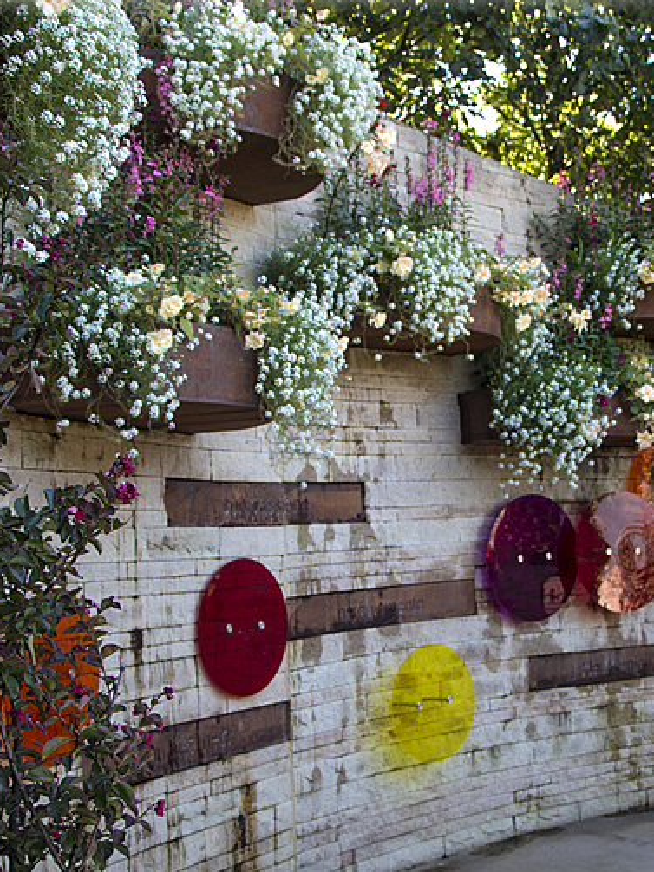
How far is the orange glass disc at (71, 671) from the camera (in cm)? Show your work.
Edge pixels: (88, 634), (22, 743)
Actual span ≈ 30.8 cm
Span in pixels = √((88 - 22)² + (743 - 634)²) = 127 px
Focal length ≈ 1030 px
Depth = focal length × actual span / span in pixels = 1030 × 30.8 / 127 = 249.8 cm
